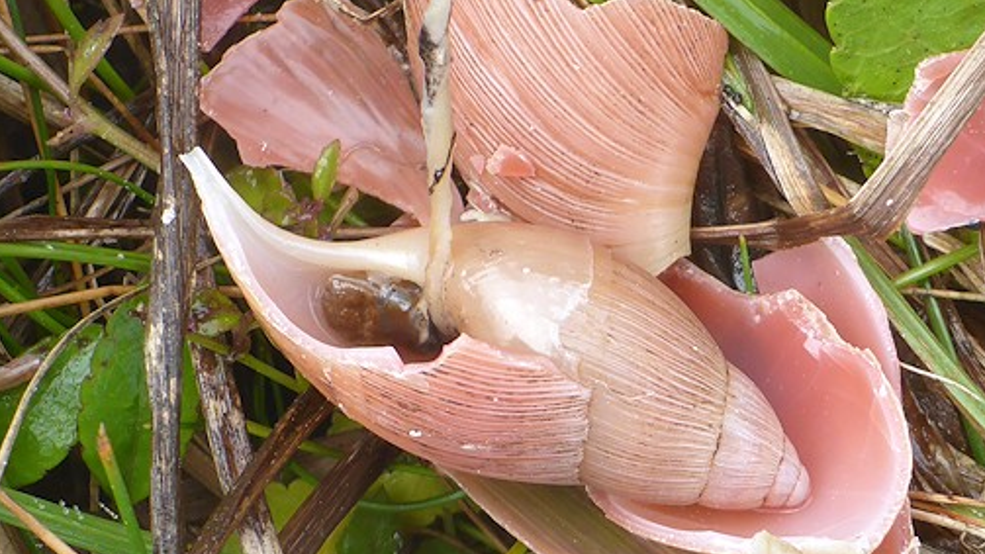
Question: farther from camera: the broken pink snail shell or the surface at x=747, y=10?
Answer: The surface at x=747, y=10.

Question: How far into the scene is the curved dry stem at x=439, y=0, counting from the camera? A rough figure will do.
Answer: 0.14 m.

Question: Distance from the pink shell fragment at x=574, y=94 to the broken pink snail shell at x=519, y=361? A rough figure will do.
Answer: 0.02 m.

Question: Camera-to-pink shell fragment at x=574, y=94 range? A rough figure will do.
Answer: 0.15 m.

